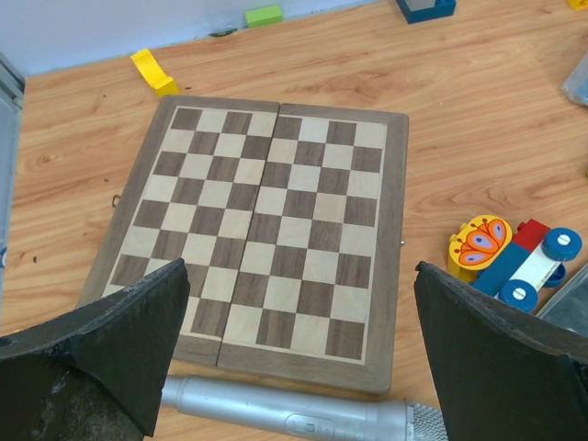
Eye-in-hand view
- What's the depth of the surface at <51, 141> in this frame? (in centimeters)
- 49.2 centimeters
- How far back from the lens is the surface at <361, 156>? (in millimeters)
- 414 millimeters
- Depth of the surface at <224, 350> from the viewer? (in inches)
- 13.2 inches
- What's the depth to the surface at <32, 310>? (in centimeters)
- 39.4 centimeters
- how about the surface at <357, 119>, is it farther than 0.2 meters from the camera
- yes
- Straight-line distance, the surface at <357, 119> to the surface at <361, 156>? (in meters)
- 0.050 meters
